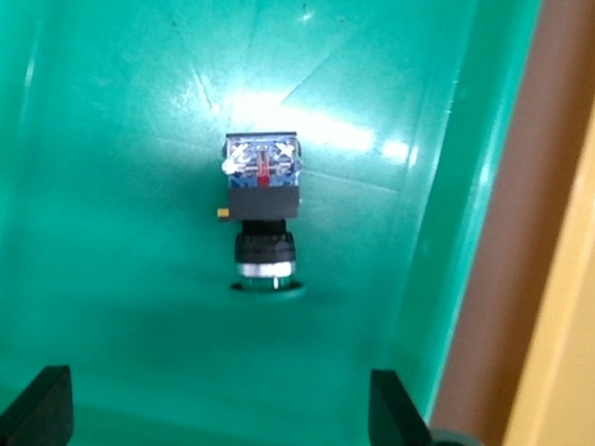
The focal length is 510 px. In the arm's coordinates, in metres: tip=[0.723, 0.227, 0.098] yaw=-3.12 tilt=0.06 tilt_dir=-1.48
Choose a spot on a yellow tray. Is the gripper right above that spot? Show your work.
Yellow tray: pixel (594, 404)
Going straight down, the gripper lands at: (237, 300)
Error right in the picture ≈ 0.191 m
Error up in the picture ≈ -0.060 m
Picture right, in the arm's axes = (cos(yaw), sin(yaw)) = (cos(-3.12), sin(-3.12)) = (-1.000, -0.022)
Picture up, in the arm's axes = (-sin(yaw), cos(yaw)) = (0.022, -1.000)
Move = error right × picture right + error up × picture up = 0.191 × (-1.000, -0.022) + (-0.060) × (0.022, -1.000) = (-0.192, 0.056) m
New position = tip + move = (0.723, 0.227) + (-0.192, 0.056) = (0.531, 0.283) m
Distance to move = √((-0.192)² + 0.056²) = 0.200 m
Lined up (within 0.02 m)? 0.200 ≥ 0.02, so no
